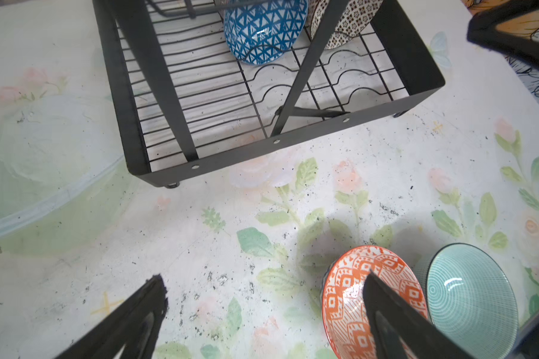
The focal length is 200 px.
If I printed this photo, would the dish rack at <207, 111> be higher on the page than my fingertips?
Yes.
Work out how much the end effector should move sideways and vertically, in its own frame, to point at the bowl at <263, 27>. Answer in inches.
The alignment correction needed for the bowl at <263, 27> in the end effector's frame is 0.1 in to the right and 5.3 in up.
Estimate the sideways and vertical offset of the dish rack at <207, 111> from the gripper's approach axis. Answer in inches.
The sideways and vertical offset from the gripper's axis to the dish rack at <207, 111> is 3.2 in to the left and 1.2 in up.
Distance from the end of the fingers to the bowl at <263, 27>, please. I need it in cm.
My estimate: 33.9 cm.
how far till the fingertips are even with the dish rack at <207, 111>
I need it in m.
It's 0.239 m.
